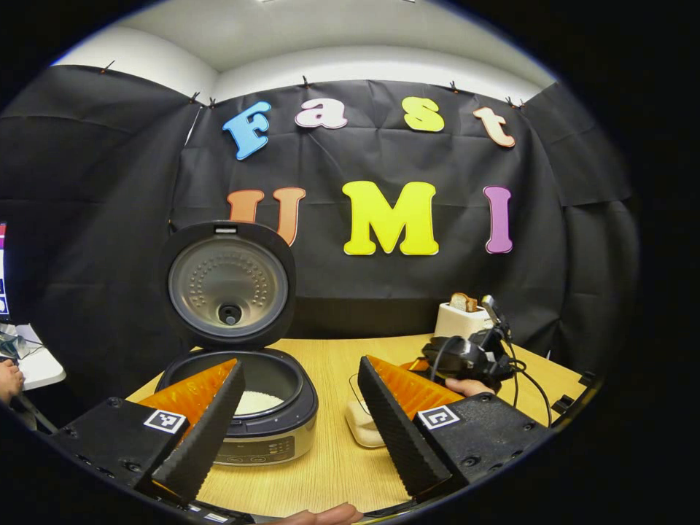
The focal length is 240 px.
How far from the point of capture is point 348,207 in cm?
80.9

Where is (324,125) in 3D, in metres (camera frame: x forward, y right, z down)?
(0.808, -0.072, -0.650)

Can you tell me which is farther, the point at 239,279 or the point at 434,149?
the point at 434,149

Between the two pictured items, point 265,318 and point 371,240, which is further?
point 371,240

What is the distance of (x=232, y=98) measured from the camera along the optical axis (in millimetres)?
800

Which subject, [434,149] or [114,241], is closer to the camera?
[114,241]

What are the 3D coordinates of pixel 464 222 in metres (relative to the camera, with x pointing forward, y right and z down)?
(0.774, 0.431, -0.162)

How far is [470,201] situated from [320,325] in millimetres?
770

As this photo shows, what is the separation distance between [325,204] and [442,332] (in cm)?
65.4

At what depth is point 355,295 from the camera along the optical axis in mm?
812

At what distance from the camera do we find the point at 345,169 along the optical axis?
31.69 inches

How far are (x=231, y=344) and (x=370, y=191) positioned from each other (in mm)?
704

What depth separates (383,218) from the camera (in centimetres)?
80.0

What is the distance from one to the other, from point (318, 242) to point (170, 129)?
3.070ft

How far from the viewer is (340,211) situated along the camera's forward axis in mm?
812

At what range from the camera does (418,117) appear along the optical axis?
76.6 cm

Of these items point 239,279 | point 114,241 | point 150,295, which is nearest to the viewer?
point 239,279

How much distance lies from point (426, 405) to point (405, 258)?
29.14 inches

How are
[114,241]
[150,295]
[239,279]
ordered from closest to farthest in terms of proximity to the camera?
[239,279]
[114,241]
[150,295]

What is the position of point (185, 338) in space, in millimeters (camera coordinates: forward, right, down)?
(295, -267, 148)

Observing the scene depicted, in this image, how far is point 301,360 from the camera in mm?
616

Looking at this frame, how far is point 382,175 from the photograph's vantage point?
0.794 meters

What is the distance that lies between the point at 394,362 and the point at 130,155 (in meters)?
1.272
